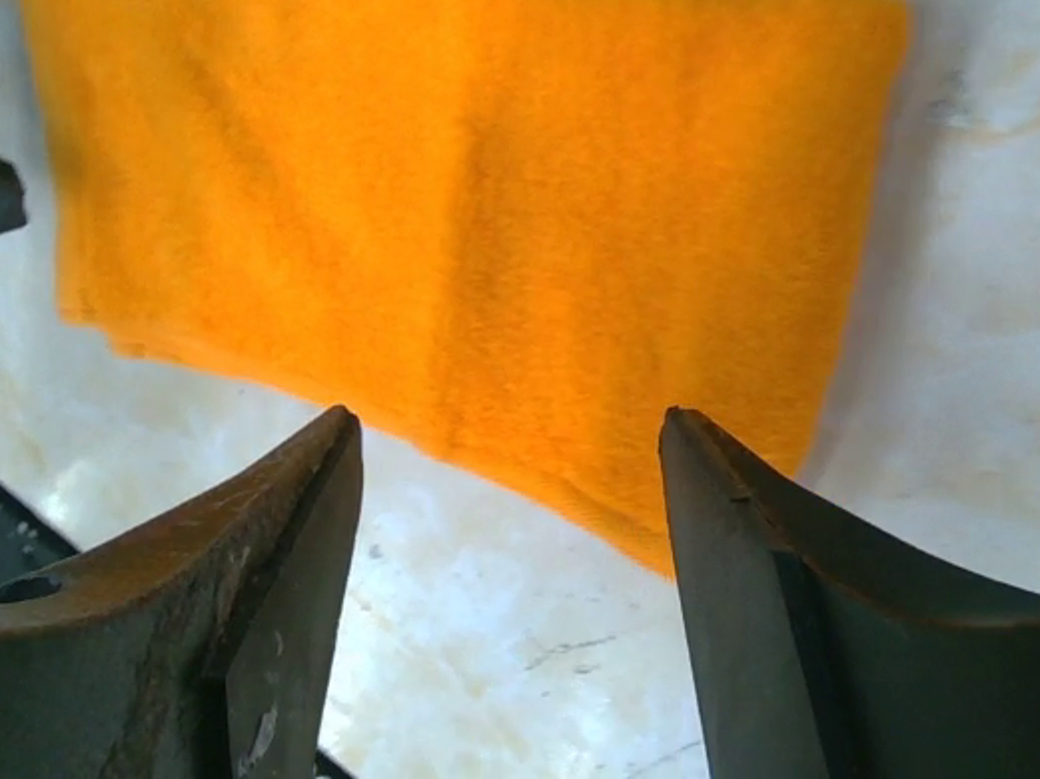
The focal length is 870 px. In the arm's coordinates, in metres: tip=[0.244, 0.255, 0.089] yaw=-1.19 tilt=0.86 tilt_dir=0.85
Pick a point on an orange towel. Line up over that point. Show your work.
Orange towel: at (466, 184)
Going straight down, the gripper lands at: (641, 365)
Error right in the image ≈ -0.046 m
Error up in the image ≈ 0.042 m
Image right, in the arm's axes = (cos(yaw), sin(yaw)) = (cos(-1.19), sin(-1.19)) = (0.372, -0.928)
Image up, in the arm's axes = (-sin(yaw), cos(yaw)) = (0.928, 0.372)
Move = error right × image right + error up × image up = -0.046 × (0.372, -0.928) + 0.042 × (0.928, 0.372) = (0.022, 0.058) m
Goal = tip + move = (0.244, 0.255) + (0.022, 0.058) = (0.266, 0.313) m
Distance to move = √(0.022² + 0.058²) = 0.062 m
Lined up before moving (within 0.02 m)? 0.062 ≥ 0.02, so no
